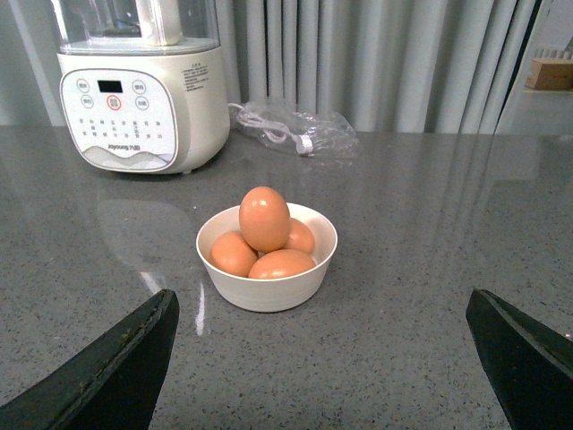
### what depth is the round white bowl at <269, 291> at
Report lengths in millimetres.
265mm

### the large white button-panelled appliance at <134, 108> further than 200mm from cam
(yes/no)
yes

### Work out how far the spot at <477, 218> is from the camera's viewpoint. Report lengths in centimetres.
42.0cm

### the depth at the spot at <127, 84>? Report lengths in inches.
16.7in

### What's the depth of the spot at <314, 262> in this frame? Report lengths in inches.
11.7in

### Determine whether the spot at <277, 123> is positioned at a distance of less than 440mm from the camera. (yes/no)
no

